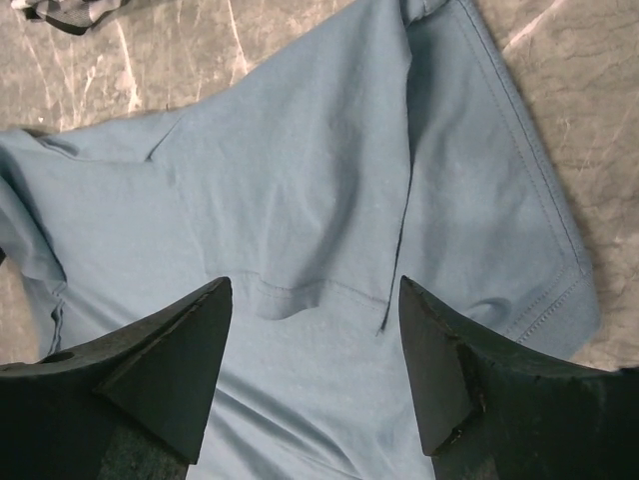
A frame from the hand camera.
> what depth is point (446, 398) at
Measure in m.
0.087 meters
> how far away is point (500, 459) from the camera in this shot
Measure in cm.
6.5 centimeters
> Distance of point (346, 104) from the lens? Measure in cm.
22.8 centimeters
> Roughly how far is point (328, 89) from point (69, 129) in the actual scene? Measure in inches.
10.9 inches
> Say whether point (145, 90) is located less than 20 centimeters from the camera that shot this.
no
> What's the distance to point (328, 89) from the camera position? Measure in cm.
23.0 centimeters
